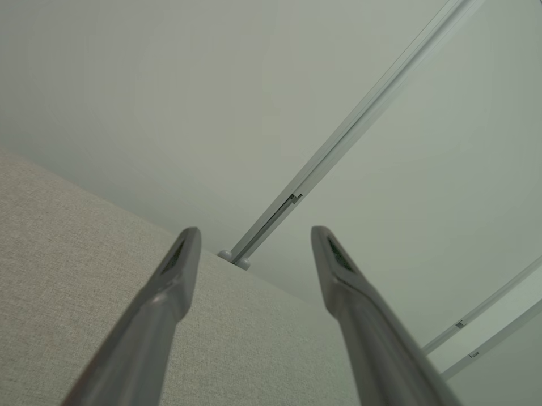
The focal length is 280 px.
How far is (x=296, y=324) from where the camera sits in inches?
18.55

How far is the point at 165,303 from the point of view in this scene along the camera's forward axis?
0.076 metres

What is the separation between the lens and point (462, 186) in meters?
0.879

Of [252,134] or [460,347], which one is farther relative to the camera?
[460,347]

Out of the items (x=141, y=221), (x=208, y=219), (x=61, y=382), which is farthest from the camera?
(x=208, y=219)

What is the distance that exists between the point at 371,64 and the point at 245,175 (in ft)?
1.294

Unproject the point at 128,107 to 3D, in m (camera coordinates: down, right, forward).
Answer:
(-0.206, -0.306, 0.594)

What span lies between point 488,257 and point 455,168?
1.540ft

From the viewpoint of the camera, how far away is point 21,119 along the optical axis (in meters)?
0.557

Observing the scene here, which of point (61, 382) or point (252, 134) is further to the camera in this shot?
point (252, 134)

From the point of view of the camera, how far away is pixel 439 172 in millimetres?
842

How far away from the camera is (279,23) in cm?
58.8

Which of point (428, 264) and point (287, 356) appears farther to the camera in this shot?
point (428, 264)

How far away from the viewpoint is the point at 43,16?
0.495 metres

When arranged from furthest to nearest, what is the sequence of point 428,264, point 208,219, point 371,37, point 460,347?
point 460,347
point 428,264
point 208,219
point 371,37

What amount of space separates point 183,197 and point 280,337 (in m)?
0.442

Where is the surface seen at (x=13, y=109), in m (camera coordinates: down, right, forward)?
(-0.195, -0.529, 0.546)

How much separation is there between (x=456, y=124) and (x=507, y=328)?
85.4 cm

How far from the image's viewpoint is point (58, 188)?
35.8cm

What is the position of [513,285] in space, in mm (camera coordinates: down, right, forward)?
(330, 975, 1102)

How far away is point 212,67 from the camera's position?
0.597 m

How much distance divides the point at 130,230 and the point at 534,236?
4.508 feet

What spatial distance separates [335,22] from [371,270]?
2.462 feet
